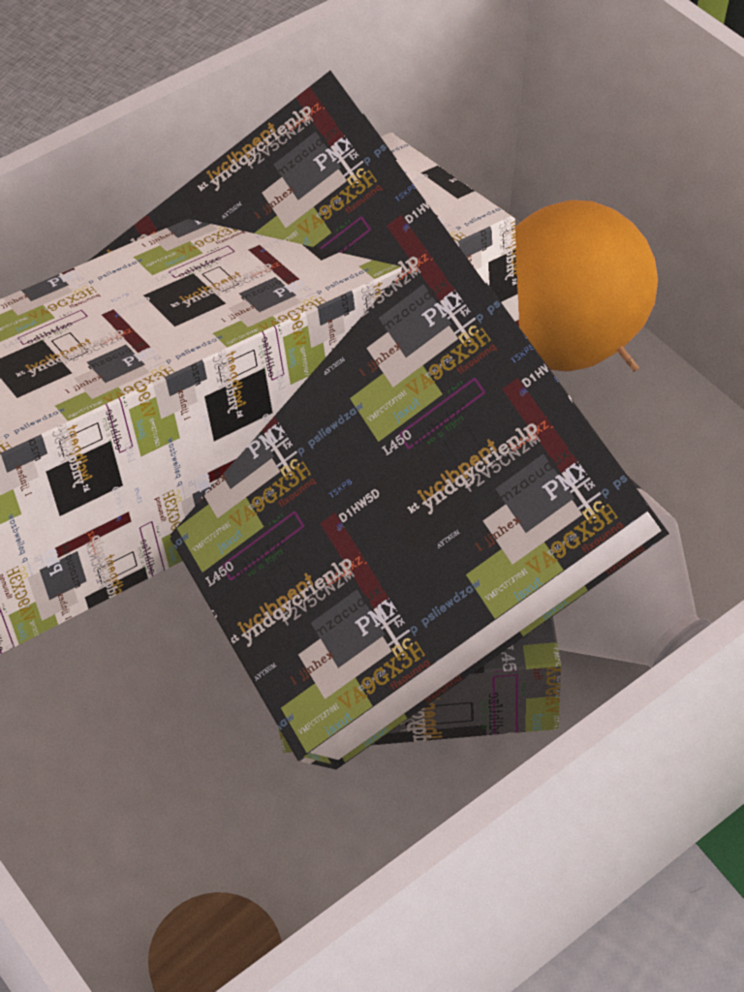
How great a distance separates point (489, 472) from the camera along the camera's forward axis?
484mm

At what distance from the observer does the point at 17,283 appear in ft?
2.007

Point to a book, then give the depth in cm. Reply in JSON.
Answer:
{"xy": [390, 456], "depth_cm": 49.6}

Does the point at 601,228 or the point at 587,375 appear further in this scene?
the point at 587,375

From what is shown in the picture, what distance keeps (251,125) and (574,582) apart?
250 millimetres

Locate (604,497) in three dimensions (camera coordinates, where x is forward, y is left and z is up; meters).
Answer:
(0.470, -0.067, 0.000)

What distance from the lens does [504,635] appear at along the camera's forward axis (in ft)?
1.632

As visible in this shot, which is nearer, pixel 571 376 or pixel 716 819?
pixel 716 819

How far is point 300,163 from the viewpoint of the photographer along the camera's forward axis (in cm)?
53.2

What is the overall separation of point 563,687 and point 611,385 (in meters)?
0.159

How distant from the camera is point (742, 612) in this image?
0.466 m

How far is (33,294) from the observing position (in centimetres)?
51.8

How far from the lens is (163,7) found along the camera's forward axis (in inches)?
75.30

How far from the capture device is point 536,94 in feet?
2.398

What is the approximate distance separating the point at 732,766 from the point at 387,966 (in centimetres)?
16.8

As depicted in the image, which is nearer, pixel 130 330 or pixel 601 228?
pixel 130 330

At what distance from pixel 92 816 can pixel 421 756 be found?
12.6 centimetres

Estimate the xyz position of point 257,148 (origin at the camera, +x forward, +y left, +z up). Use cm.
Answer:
(54.0, 3.8, 11.5)
